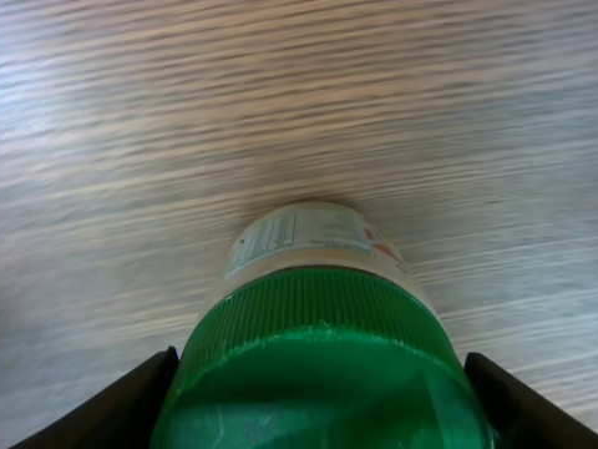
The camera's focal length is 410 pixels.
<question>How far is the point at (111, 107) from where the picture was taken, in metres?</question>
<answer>The point at (111, 107) appears at a camera distance of 0.133 metres.</answer>
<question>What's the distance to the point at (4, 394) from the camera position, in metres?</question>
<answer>The camera depth at the point at (4, 394) is 0.167 metres.</answer>
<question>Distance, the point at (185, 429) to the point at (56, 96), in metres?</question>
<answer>The estimated distance from the point at (56, 96) to the point at (185, 429) is 0.114 metres.</answer>
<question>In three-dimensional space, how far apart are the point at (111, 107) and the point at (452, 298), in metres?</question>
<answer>A string stretched from the point at (111, 107) to the point at (452, 298) would measure 0.144 metres.</answer>
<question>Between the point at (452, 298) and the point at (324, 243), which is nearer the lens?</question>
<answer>When the point at (324, 243) and the point at (452, 298) are compared by distance to the camera, the closer is the point at (324, 243).</answer>
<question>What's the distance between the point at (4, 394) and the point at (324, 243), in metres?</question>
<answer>The actual distance between the point at (4, 394) and the point at (324, 243) is close to 0.154 metres.</answer>
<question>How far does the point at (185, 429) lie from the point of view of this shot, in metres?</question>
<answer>The range from the camera to the point at (185, 429) is 0.070 metres.</answer>
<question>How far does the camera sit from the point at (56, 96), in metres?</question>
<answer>From where the picture was taken, the point at (56, 96) is about 0.132 metres away.</answer>
